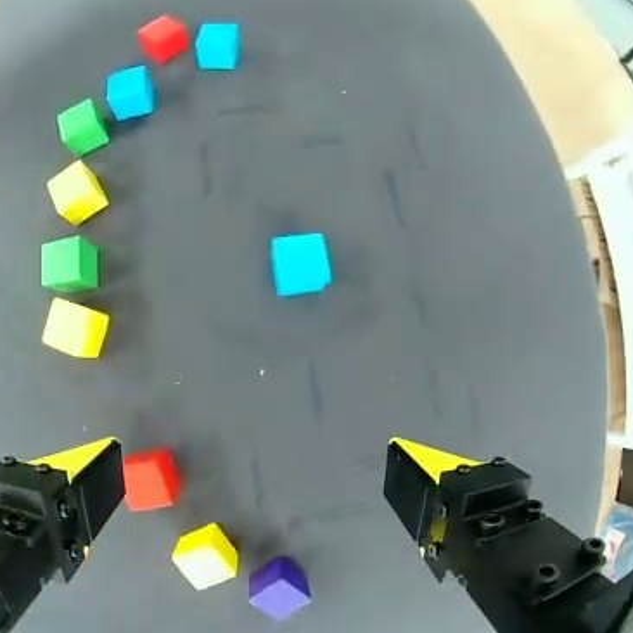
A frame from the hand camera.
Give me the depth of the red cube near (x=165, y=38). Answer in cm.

23.0 cm

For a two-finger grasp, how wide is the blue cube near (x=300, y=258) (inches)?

1.2 in

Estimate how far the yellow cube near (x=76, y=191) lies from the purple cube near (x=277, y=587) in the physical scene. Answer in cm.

28.9 cm

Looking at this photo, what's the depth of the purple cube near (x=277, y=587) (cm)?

18.5 cm

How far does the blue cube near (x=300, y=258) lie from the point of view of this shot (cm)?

20.8 cm

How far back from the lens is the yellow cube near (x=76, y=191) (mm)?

210 mm

